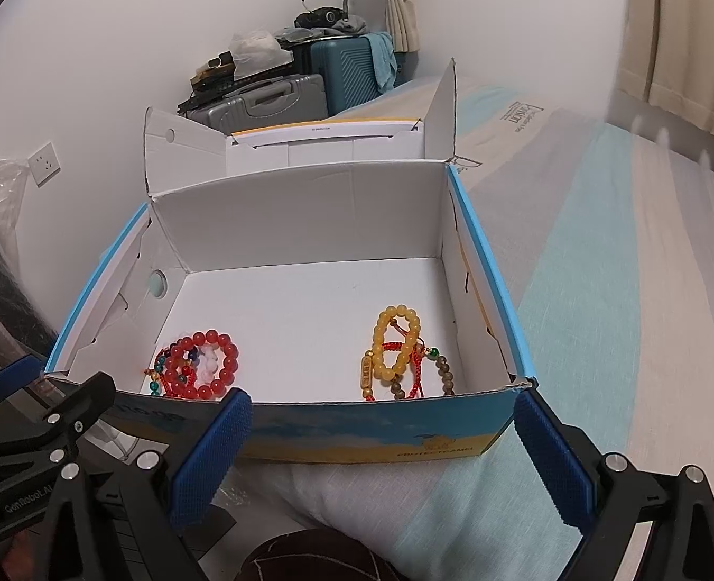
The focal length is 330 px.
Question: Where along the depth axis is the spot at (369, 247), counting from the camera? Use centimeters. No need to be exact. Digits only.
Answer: 36

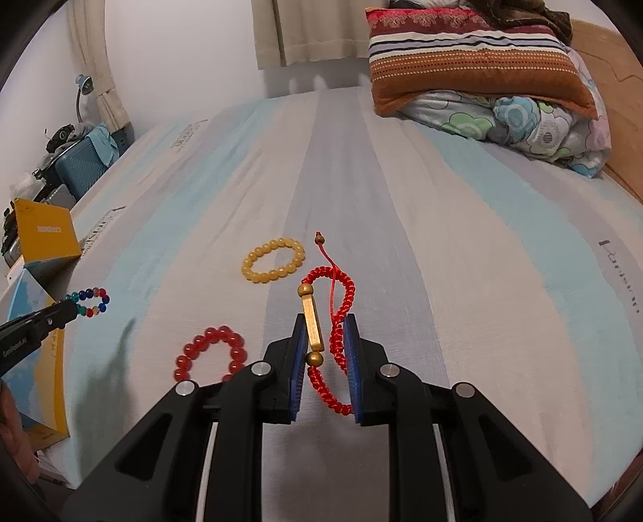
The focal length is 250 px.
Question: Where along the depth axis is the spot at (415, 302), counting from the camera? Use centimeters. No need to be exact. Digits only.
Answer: 21

